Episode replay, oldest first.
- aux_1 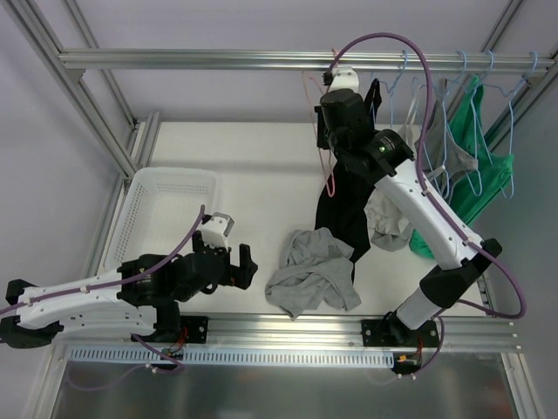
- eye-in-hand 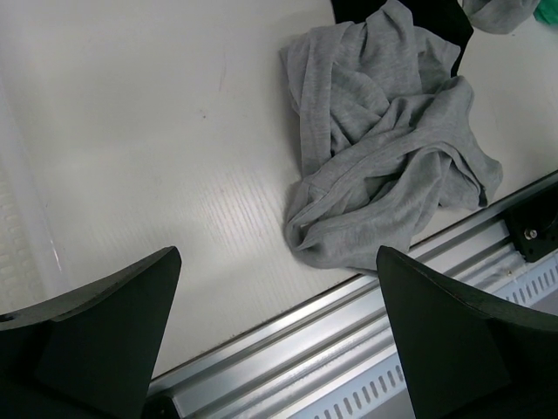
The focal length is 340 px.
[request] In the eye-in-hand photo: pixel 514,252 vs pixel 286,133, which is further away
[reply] pixel 514,252
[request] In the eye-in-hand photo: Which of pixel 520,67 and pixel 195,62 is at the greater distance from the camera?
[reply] pixel 520,67
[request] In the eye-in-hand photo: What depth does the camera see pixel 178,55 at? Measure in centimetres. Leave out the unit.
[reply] 32.3
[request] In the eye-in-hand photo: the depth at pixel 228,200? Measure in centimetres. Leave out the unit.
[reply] 32.6
